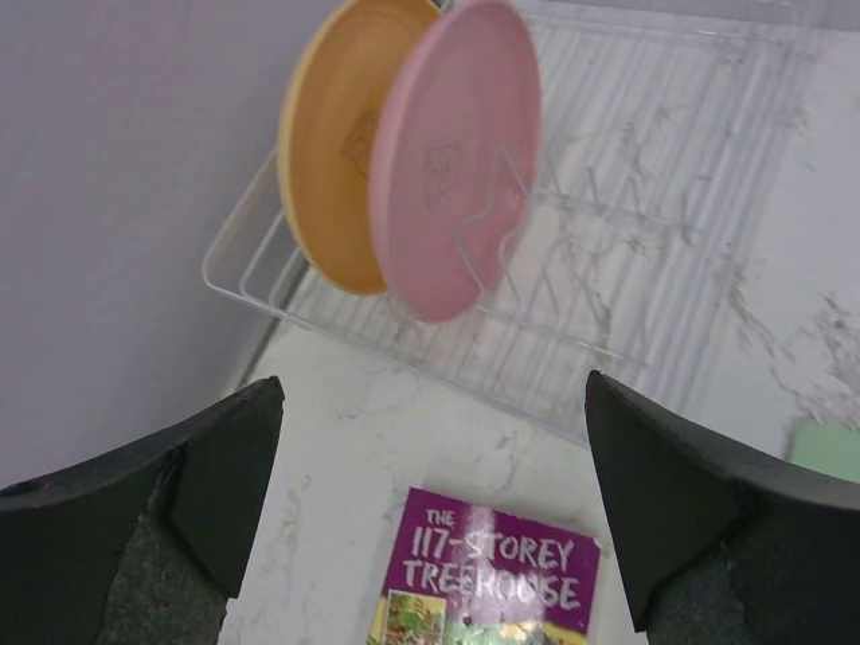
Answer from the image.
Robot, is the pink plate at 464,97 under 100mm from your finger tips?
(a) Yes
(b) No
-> (b)
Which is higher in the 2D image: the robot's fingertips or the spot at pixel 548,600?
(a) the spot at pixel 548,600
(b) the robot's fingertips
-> (b)
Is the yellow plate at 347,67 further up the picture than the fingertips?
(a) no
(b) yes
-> (b)
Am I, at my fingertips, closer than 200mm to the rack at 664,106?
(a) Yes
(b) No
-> (b)
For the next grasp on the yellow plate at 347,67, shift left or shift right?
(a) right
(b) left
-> (b)
